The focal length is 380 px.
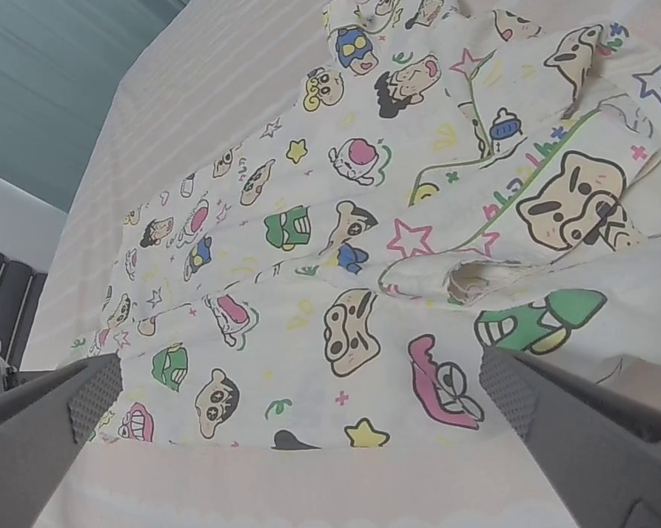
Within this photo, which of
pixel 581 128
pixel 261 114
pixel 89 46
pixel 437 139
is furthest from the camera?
pixel 89 46

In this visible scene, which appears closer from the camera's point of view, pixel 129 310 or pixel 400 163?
pixel 400 163

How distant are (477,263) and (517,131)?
0.082 m

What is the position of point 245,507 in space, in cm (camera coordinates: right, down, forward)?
(-5.2, 16.4, 23.9)

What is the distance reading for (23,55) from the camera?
1290 millimetres

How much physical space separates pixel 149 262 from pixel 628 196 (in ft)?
1.529

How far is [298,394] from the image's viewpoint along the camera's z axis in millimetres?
233

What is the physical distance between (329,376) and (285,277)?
0.264 ft

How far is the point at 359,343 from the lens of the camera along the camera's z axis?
0.714ft

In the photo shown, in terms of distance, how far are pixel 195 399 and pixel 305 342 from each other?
0.371 ft

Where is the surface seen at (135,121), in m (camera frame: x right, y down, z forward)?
(-0.467, -0.325, 0.800)

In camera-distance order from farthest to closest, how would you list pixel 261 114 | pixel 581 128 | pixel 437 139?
pixel 261 114 → pixel 437 139 → pixel 581 128

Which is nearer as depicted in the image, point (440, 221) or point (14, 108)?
point (440, 221)

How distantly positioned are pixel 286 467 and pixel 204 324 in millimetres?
139

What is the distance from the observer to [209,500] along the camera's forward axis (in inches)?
10.14

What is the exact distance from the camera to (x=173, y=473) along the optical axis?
28.9 cm

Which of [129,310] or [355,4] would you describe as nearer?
[355,4]

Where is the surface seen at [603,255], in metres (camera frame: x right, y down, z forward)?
(0.116, 0.002, 0.148)

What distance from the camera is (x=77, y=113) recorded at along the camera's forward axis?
164.0cm

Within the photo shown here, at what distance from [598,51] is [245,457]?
0.332 metres

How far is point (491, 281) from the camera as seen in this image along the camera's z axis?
175mm

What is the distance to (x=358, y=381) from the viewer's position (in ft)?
0.687

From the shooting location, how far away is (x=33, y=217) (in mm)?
1996
